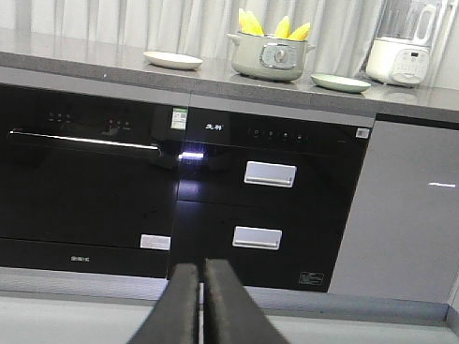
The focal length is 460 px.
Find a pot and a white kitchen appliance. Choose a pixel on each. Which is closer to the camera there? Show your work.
Pot: pixel (263, 57), depth ~ 159.5 cm
White kitchen appliance: pixel (399, 55), depth ~ 181.2 cm
Depths: 159.5 < 181.2
Closer to the camera: pot
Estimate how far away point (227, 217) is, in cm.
158.7
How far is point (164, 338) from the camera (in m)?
0.081
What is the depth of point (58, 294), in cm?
160.9
